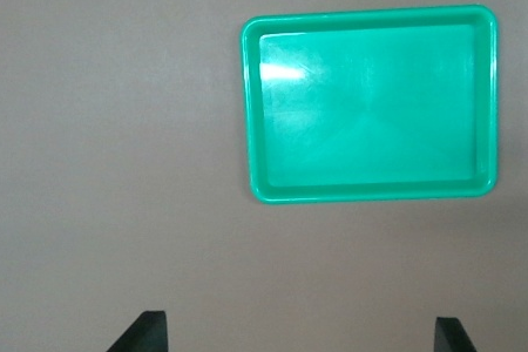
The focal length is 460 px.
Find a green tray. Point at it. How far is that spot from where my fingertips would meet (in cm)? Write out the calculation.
Where the fingertips would meet: pixel (301, 343), depth: about 16.4 cm
Green tray: pixel (367, 96), depth: about 62.8 cm
Ahead = object depth - fingertip depth = 62.8 - 16.4 = 46.4 cm
Right of the fingertips: about 6.3 cm
Down from the fingertips: about -16.5 cm
Distance = sqrt(ahead^2 + right^2 + down^2) = sqrt(46.4^2 + 6.3^2 + (-16.5)^2) = 49.6 cm
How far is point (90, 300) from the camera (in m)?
0.687
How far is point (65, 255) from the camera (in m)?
0.677
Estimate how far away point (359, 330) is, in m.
0.682
